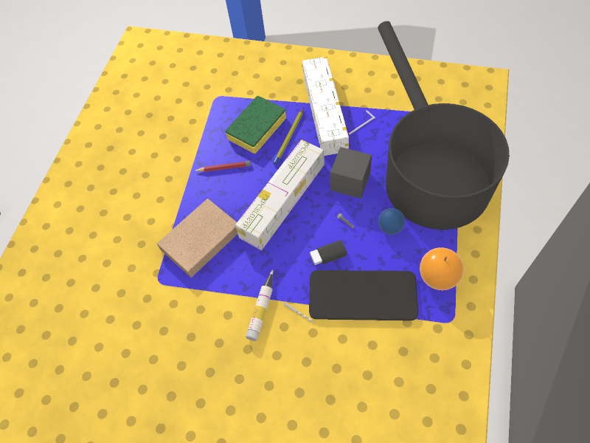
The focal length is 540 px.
The distance between the lens and the marker at [260, 309] is 0.76 m.
The z-distance from the camera to the phone at [363, 295] is 0.77 m.
The distance from the camera to the box at [280, 195] is 0.83 m.
